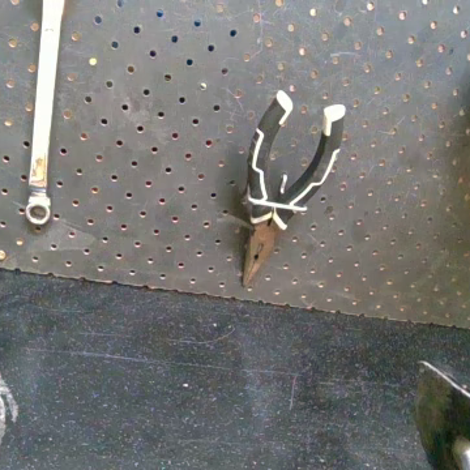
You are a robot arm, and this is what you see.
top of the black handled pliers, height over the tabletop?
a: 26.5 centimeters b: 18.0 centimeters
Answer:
b
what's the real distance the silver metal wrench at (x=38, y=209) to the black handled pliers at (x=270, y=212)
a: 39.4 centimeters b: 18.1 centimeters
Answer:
b
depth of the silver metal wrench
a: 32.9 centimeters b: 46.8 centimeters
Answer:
a
